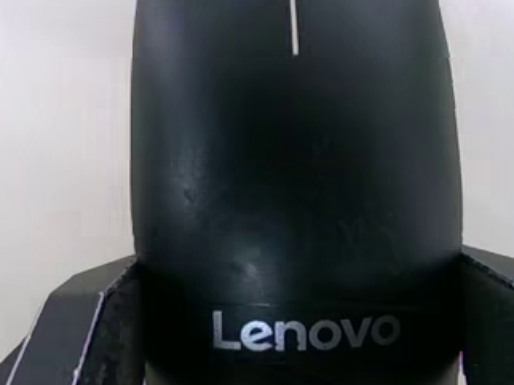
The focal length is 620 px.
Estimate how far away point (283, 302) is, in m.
0.082
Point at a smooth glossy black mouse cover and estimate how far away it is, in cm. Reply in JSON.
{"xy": [296, 176], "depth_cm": 8.4}
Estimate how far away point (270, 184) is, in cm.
8.4
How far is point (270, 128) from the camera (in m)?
0.085
